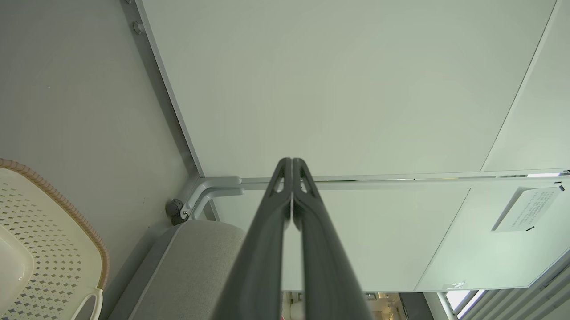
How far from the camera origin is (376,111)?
0.732m

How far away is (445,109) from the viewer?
71.2cm

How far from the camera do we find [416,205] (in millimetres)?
975

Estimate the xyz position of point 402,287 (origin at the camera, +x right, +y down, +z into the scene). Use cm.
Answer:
(74.7, 85.9, 136.9)

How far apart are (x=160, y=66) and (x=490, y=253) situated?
5.942 feet

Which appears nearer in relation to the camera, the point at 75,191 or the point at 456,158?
the point at 75,191

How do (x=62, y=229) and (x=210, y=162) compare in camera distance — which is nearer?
(x=62, y=229)

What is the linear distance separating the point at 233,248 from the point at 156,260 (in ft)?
0.702

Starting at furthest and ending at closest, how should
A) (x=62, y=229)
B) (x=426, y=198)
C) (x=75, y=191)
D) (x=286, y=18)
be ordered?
1. (x=426, y=198)
2. (x=286, y=18)
3. (x=75, y=191)
4. (x=62, y=229)

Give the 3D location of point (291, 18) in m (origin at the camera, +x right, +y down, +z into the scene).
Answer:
(0.016, -0.374, 0.591)

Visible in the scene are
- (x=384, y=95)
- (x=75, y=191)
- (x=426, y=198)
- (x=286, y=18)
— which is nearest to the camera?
(x=75, y=191)

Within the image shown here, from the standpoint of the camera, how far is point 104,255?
38.9 cm

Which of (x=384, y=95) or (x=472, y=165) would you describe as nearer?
(x=384, y=95)

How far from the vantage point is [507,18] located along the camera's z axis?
54.9 centimetres

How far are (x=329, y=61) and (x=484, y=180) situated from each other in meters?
0.820

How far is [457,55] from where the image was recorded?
0.615 m

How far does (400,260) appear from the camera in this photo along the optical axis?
1.213 m

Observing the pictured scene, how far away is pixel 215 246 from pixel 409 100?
29.83 inches

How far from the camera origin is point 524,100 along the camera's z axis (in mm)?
677

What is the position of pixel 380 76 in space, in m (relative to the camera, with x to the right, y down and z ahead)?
(0.291, -0.240, 0.666)

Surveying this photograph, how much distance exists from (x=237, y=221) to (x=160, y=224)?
1.352 ft

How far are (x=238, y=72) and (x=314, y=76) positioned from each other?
9.45 inches

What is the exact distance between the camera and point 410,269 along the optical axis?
4.124 feet
